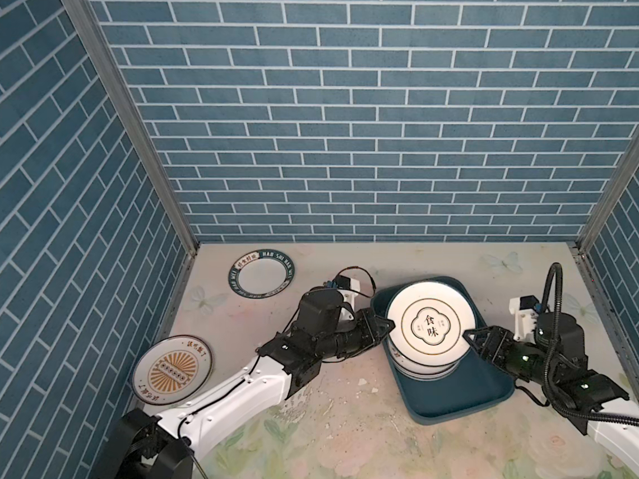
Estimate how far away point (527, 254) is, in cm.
123.9
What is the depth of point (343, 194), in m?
1.154
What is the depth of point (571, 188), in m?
1.144
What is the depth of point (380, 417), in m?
0.905
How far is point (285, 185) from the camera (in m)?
1.129
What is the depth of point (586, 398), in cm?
58.0
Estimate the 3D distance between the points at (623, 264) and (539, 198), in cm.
28.1
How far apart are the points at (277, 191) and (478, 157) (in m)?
0.549
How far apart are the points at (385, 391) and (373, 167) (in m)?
0.572
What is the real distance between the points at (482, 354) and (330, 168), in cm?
63.8
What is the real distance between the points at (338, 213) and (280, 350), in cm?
65.3
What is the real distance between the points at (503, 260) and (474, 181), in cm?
25.3
